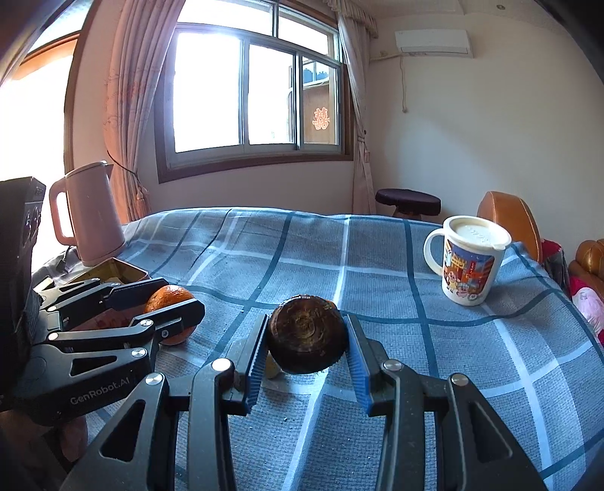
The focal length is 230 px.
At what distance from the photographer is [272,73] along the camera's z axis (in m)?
1.35

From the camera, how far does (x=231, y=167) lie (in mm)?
1322

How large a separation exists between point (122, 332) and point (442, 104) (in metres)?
2.58

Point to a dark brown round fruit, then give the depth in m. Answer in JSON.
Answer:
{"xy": [307, 334], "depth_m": 0.103}

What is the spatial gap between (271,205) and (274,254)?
136.6cm

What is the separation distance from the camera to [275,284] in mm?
312

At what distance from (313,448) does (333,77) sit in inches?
100.41

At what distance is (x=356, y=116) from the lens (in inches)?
76.53

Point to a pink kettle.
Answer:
[89,212]

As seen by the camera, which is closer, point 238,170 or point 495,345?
point 495,345

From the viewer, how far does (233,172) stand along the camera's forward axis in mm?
1340

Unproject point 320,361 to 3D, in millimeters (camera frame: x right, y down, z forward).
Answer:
(7, 46, 99)

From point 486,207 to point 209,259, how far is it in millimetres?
1498

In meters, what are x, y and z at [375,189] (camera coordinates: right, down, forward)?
(0.798, -0.796, 2.430)

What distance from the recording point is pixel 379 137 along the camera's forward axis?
2167mm

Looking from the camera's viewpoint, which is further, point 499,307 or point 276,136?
point 276,136

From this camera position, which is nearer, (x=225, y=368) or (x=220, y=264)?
(x=225, y=368)

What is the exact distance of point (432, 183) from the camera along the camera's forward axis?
1.99 meters

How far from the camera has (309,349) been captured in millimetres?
99
